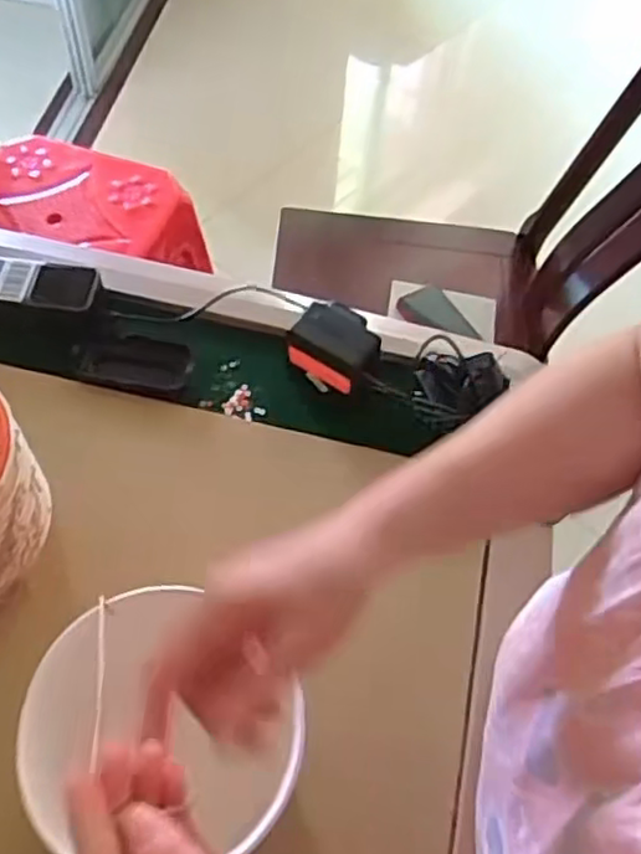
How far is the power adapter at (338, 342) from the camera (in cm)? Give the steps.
Endpoints: (300, 315), (369, 369)
Real size: about 8.0 cm
Size in pixels = sqrt((369 - 300)^2 + (369 - 315)^2) = 88 px
Focal length: about 790 px
Depth = focal length * real size / size in pixels = 790 * 8.0 / 88 = 71.8 cm
